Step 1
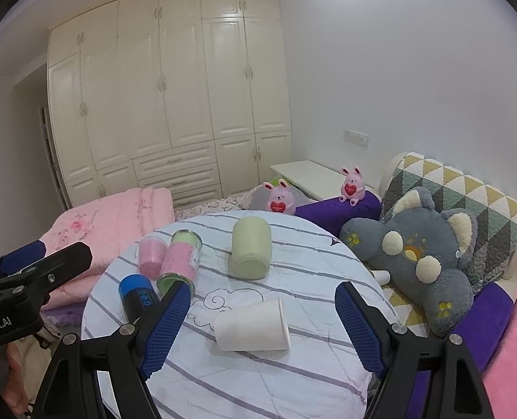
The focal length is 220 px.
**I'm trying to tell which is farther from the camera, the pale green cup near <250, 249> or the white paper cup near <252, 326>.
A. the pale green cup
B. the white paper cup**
A

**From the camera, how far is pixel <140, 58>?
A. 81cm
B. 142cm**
B

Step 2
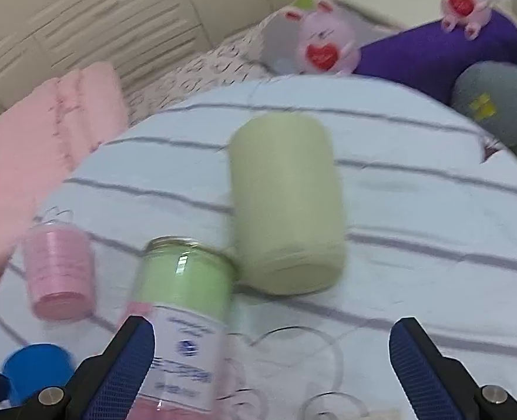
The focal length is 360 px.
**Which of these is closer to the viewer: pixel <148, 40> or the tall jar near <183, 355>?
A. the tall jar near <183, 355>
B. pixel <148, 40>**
A

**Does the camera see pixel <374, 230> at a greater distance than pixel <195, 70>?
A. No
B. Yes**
A

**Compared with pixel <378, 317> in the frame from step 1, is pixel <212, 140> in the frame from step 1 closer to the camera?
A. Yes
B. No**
B

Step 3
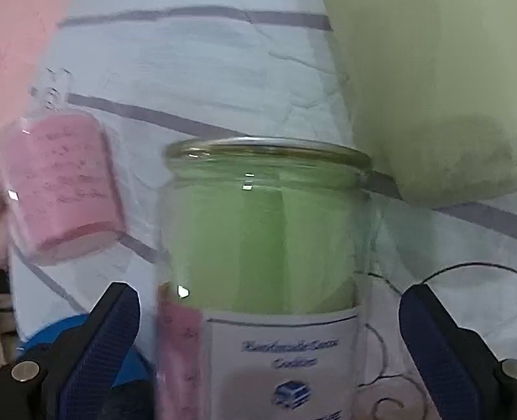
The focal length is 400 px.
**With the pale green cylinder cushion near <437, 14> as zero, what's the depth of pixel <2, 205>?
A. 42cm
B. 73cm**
B

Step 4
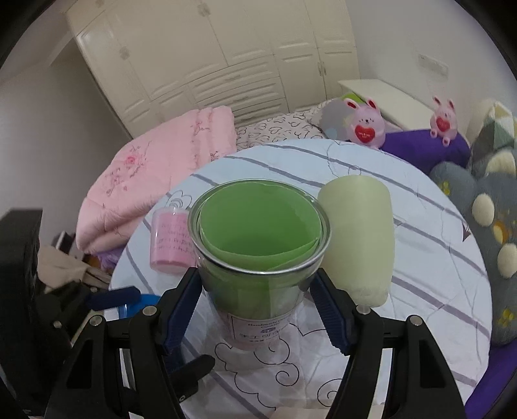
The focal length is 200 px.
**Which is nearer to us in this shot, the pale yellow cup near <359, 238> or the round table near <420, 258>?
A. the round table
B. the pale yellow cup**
B

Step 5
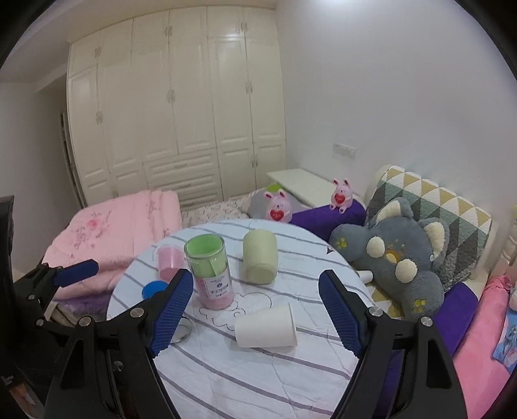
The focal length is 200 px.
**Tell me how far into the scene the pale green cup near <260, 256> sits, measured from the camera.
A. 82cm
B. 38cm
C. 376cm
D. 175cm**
B

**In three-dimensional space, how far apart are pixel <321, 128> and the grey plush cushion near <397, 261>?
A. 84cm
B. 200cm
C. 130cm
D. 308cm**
C

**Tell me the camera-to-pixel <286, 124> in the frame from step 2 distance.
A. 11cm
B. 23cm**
B

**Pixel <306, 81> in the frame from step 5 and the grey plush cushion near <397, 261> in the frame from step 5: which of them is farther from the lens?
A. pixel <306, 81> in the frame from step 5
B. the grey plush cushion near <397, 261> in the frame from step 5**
A

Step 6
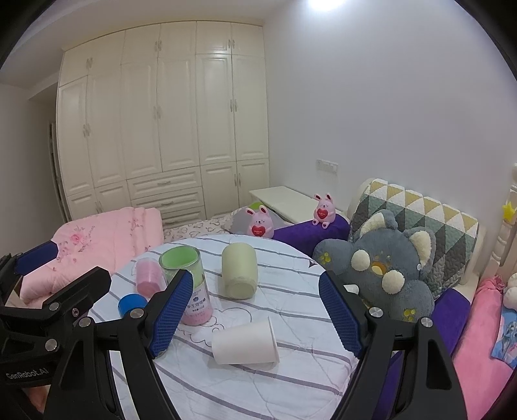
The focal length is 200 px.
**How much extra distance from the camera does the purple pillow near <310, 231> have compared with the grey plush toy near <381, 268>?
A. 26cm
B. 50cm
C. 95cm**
A

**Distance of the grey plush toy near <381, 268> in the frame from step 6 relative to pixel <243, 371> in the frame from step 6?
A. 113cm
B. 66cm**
B

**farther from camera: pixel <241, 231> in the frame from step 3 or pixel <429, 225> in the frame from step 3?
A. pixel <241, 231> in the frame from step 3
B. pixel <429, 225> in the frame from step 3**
B

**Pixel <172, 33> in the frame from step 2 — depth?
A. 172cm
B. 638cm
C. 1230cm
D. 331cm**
A

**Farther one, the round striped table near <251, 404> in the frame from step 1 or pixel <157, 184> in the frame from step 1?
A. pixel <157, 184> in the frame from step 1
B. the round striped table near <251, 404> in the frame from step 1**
A

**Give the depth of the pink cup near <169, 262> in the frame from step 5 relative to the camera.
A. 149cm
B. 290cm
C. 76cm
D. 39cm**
D

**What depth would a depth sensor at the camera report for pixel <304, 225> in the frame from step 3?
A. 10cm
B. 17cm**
A

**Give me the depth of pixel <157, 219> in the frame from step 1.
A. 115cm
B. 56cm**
A

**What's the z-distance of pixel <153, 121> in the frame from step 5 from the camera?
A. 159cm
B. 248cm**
A

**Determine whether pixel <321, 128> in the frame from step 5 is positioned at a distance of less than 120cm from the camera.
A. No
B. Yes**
A

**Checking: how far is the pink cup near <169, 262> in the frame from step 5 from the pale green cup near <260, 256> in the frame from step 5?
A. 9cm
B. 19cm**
B

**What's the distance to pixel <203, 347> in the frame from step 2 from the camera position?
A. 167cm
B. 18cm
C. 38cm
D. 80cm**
B

